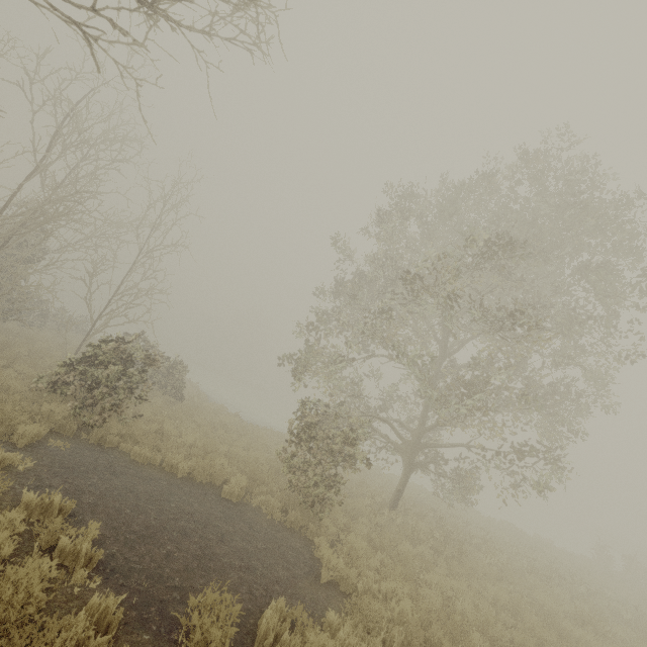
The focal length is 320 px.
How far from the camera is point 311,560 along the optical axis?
288 inches

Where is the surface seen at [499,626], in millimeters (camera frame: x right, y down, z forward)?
(3900, 6694, 7152)

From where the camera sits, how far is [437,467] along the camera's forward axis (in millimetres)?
15453

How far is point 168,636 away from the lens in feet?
13.2

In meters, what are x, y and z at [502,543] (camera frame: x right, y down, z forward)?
(8.37, 10.26, 15.09)

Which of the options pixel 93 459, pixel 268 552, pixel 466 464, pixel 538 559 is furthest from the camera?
pixel 466 464

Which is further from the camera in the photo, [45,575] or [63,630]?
[45,575]

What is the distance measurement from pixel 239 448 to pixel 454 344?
33.3 feet

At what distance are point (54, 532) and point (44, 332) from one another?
806 inches

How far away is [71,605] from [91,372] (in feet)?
23.1

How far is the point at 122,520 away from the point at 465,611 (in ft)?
24.1

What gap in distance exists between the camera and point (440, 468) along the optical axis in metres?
15.1

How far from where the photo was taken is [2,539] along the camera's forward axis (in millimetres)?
3766

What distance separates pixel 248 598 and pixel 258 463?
561 cm

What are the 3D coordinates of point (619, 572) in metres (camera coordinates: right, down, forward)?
(18.31, 15.43, 20.03)

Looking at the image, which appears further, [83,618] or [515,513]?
[515,513]

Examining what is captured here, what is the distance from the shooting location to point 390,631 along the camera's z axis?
18.1 feet

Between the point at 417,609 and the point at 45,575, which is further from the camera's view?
the point at 417,609

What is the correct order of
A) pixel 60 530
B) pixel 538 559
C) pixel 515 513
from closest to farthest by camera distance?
pixel 60 530, pixel 538 559, pixel 515 513

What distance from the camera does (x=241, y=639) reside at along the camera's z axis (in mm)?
4426

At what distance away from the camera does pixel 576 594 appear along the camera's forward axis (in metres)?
11.2

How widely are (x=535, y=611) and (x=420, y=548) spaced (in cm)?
355
